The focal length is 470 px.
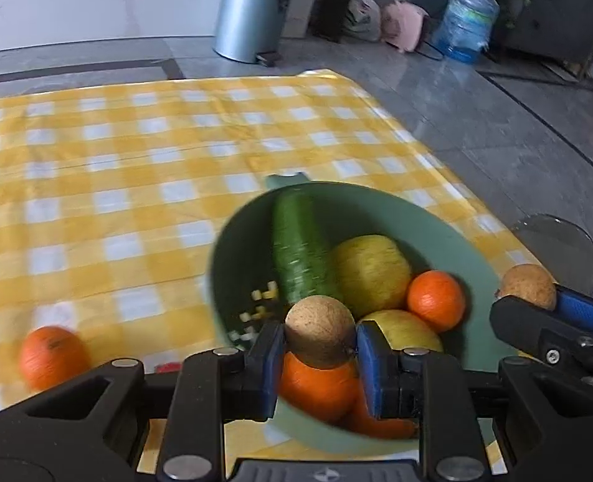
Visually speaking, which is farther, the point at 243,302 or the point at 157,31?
the point at 157,31

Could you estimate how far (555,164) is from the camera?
166.3cm

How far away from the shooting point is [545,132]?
1884mm

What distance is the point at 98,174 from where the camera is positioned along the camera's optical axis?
1.329ft

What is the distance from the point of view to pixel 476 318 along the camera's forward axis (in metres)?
0.312

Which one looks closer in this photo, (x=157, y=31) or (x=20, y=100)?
(x=20, y=100)

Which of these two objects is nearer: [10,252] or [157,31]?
[10,252]

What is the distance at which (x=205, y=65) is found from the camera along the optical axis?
152.8cm

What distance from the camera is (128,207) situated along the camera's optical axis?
384 millimetres

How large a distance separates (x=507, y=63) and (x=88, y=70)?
2448mm

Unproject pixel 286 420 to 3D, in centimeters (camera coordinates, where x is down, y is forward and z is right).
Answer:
(8.9, 21.9, -0.6)

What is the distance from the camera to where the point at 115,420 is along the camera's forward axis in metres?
0.076

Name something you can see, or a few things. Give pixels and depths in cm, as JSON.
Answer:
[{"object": "bowl", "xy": [473, 274], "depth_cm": 32.2}, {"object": "brown fruit", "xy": [319, 331], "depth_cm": 14.5}]

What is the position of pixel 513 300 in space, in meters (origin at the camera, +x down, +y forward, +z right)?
(0.024, 0.164, 0.083)

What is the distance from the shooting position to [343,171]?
0.495 meters

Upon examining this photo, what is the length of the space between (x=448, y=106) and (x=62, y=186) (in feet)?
5.590

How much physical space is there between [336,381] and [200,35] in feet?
5.731

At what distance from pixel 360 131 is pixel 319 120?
0.055 meters
